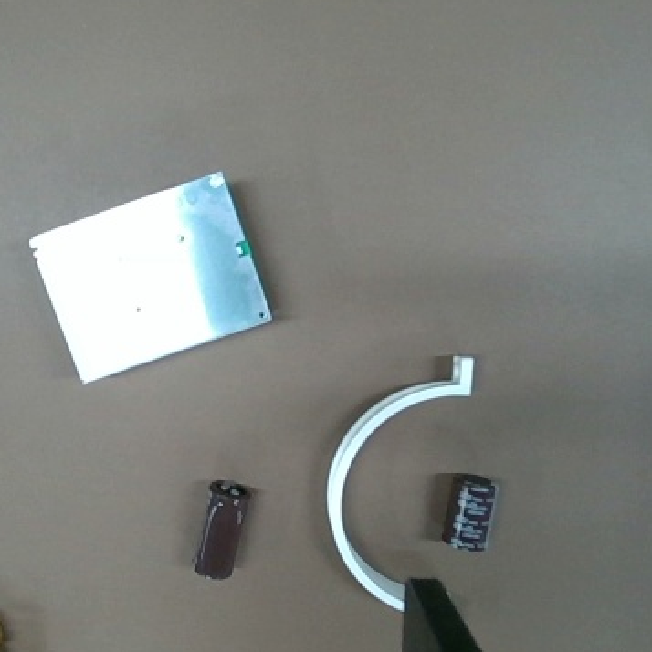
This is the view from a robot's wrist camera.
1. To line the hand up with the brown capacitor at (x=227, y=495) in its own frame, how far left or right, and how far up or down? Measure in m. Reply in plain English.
The sideways and vertical offset from the gripper's axis to the brown capacitor at (x=227, y=495) is 0.001 meters to the right and 0.066 meters down.
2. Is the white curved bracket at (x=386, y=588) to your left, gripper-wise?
No.
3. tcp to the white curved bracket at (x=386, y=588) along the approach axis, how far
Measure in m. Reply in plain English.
The forward offset of the white curved bracket at (x=386, y=588) from the gripper's fingertips along the gripper's pointing direction is 0.318 meters.
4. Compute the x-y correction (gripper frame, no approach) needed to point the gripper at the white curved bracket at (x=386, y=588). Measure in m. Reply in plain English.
To line the gripper up with the white curved bracket at (x=386, y=588) in its own frame, it should move 0.112 meters to the right and 0.133 meters down.
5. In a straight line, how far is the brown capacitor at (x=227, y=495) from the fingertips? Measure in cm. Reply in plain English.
Right now, the brown capacitor at (x=227, y=495) is 32.4 centimeters from the gripper tips.
